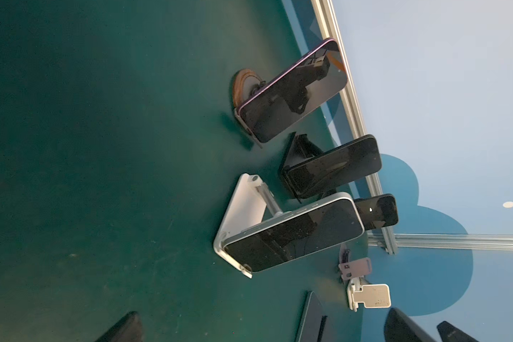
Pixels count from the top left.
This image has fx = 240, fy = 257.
[request] What is the distance between the camera and the phone at 315,79 in meters?
[reply] 0.297 metres
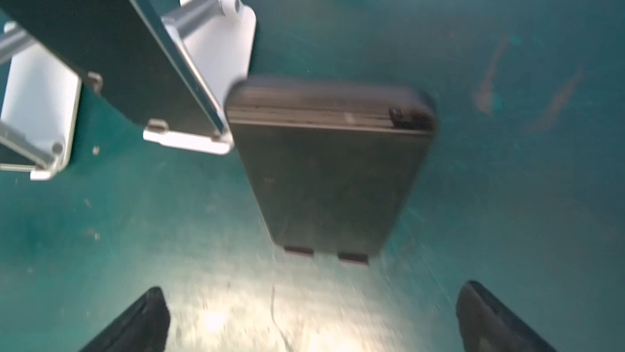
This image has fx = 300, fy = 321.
[request] What is the distance between the camera and the phone at 332,142 in meters?
[reply] 0.102 metres
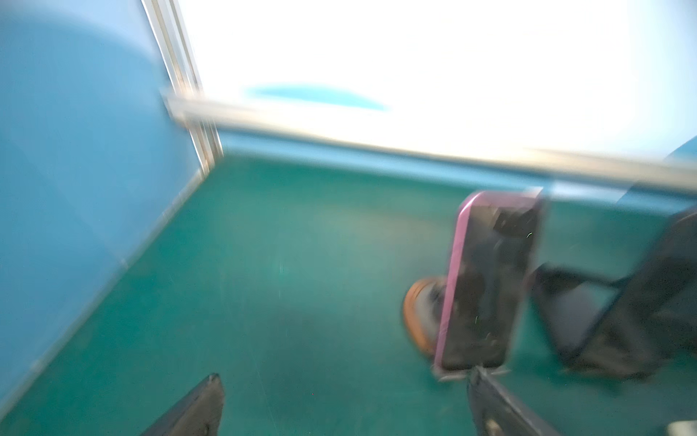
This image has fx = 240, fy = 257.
[request] What is the distance between the camera and the phone at 487,282 in meters?
[reply] 0.179 metres
